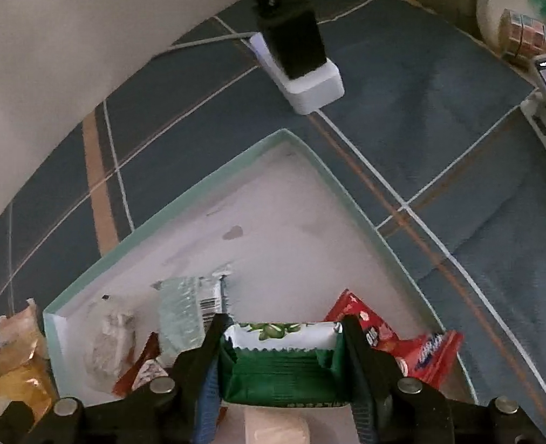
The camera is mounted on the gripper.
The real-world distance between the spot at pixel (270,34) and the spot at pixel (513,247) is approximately 234mm.
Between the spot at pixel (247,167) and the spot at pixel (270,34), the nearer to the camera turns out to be the spot at pixel (270,34).
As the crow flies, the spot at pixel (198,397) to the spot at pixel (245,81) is 323mm.
